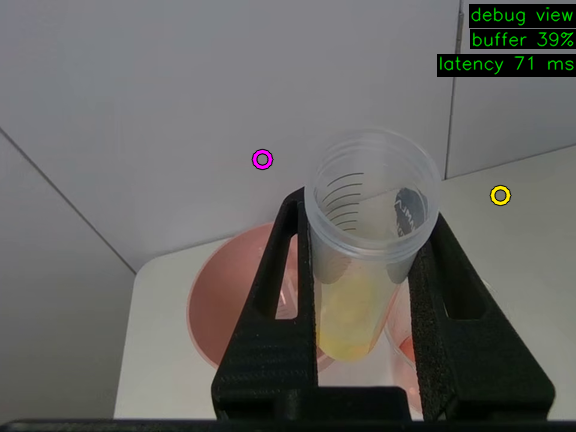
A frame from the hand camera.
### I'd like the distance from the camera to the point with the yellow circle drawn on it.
It's about 16.6 inches away.

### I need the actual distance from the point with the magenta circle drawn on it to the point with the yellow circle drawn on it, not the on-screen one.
roughly 10.7 inches

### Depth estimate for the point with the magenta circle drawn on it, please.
About 15.8 inches from the camera.

